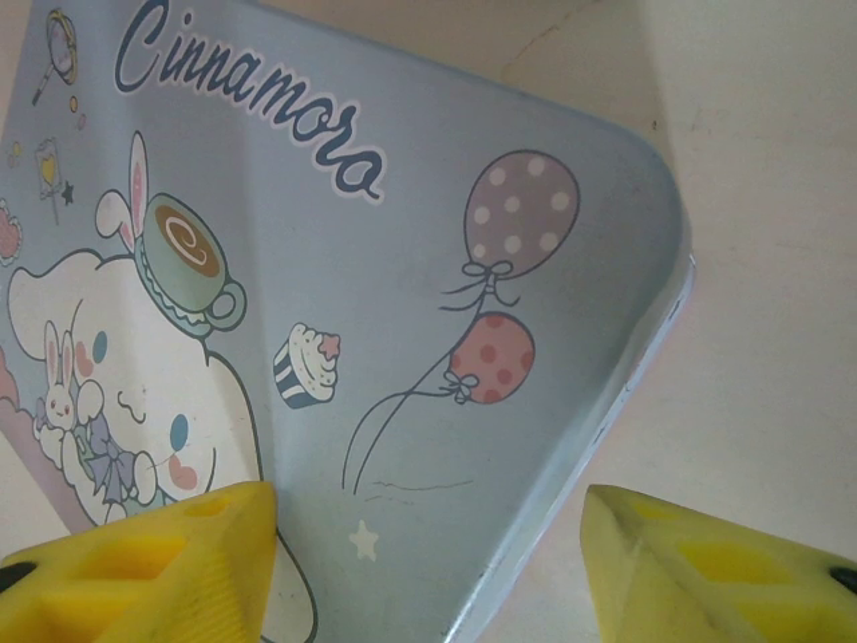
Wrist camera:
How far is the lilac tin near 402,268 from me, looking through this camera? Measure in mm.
The depth is 78 mm.
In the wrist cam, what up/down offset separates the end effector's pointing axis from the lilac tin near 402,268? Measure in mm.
The lilac tin near 402,268 is 44 mm up.
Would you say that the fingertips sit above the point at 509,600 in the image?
Yes.
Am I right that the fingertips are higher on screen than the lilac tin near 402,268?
No.
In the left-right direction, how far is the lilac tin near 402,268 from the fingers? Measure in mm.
Around 5 mm to the left.
